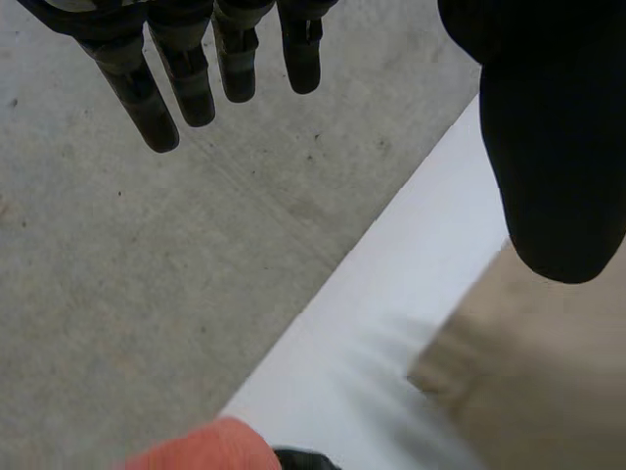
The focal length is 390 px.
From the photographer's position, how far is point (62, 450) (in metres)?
0.511

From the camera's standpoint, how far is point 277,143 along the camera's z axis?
60.7cm

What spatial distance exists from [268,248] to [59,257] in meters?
0.286

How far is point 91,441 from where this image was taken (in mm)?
522

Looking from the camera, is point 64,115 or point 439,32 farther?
point 439,32

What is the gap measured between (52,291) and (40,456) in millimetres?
218

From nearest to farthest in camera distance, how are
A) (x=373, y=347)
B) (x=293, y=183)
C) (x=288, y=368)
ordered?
1. (x=373, y=347)
2. (x=288, y=368)
3. (x=293, y=183)

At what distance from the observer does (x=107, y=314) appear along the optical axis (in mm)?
529

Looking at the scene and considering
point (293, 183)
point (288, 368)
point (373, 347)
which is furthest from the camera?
point (293, 183)

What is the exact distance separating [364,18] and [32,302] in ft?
2.194

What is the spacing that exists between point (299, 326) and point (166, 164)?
30.8 cm

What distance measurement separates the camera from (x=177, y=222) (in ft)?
1.836

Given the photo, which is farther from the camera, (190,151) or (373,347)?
(190,151)

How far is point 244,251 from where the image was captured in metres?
0.588

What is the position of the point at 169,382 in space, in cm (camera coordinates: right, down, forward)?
(-20.9, 20.8, 55.3)

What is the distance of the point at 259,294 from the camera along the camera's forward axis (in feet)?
1.949

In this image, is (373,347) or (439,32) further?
(439,32)

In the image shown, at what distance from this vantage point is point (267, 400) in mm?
480

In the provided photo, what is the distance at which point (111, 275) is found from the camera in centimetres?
53.2

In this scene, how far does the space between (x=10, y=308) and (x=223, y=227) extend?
0.961 feet

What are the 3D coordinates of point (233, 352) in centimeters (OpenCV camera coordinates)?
(-12.2, 17.2, 58.1)

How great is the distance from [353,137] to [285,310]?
1.009 ft

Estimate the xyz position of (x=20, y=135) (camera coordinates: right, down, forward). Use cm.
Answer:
(-38.7, -13.5, 50.1)
